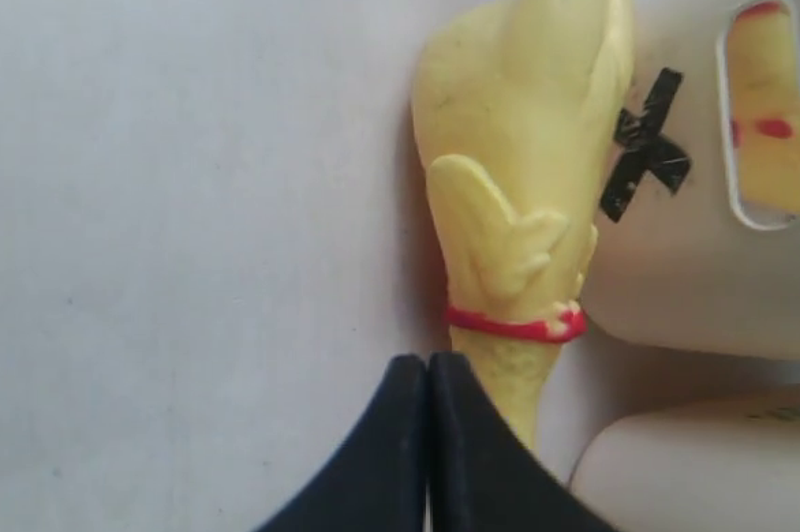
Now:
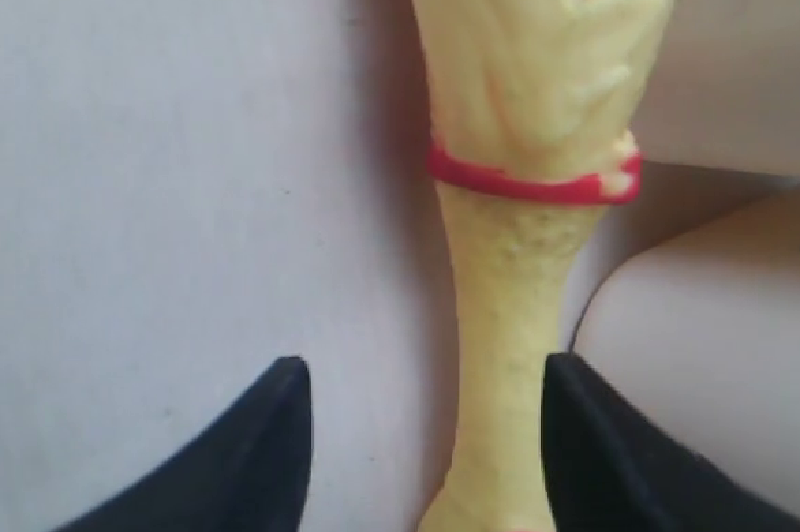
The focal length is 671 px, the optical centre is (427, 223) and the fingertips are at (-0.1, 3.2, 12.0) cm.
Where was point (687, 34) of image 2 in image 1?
[622, 250]
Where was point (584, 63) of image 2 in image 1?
[522, 252]
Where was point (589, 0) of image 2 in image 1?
[522, 218]
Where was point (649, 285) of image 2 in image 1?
[631, 439]
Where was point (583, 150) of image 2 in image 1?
[532, 305]
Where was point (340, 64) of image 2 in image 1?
[394, 256]
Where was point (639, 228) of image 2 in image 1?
[625, 399]
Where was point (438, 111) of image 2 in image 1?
[448, 280]
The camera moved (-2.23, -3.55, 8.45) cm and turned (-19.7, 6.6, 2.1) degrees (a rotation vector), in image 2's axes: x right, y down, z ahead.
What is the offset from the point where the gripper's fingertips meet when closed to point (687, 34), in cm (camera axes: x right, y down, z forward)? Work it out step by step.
Match in image 1: (622, 250)
Lens distortion: small
With the camera's turn undone = (622, 250) rotated by (19.7, -6.6, -2.1) degrees = (544, 9)
Shift in x = 544 - 687 = -143 px
Pixels from centre = 544 - 427 = 117 px
Depth = (focal length · move right - pixels from centre · move ahead) / shift = (671 · (-2.23) - 117 · 8.45) / (-143) = (-1496.33 - 988.65) / (-143) = -2484.98 / (-143) = 17.4 cm
Right of the camera = (x - centre x) · depth / focal length = (687 - 427) · 17.4 / 671 = 6.7 cm
Down from the camera = (y - centre y) · depth / focal length = (34 - 223) · 17.4 / 671 = -4.9 cm
From the fingertips = (right, down, depth) - fingertips = (6.7, -4.9, 17.4) - (-0.1, 3.2, 12.0) = (6.8, -8.1, 5.4) cm
Between the fingers? no
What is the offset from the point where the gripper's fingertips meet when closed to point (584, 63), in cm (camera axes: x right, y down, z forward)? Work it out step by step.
Match in image 1: (522, 252)
Lens distortion: small
With the camera's turn undone = (522, 252) rotated by (19.7, -6.6, -2.1) degrees = (443, 13)
Shift in x = 443 - 584 = -141 px
Pixels from centre = 443 - 427 = 16 px
Depth = (focal length · move right - pixels from centre · move ahead) / shift = (671 · (-2.23) - 16 · 8.45) / (-141) = (-1496.33 - 135.2) / (-141) = -1631.53 / (-141) = 11.6 cm
Right of the camera = (x - centre x) · depth / focal length = (584 - 427) · 11.6 / 671 = 2.7 cm
Down from the camera = (y - centre y) · depth / focal length = (63 - 223) · 11.6 / 671 = -2.8 cm
From the fingertips = (right, down, depth) - fingertips = (2.7, -2.8, 11.6) - (-0.1, 3.2, 12.0) = (2.8, -6.0, -0.4) cm
Between the fingers? no
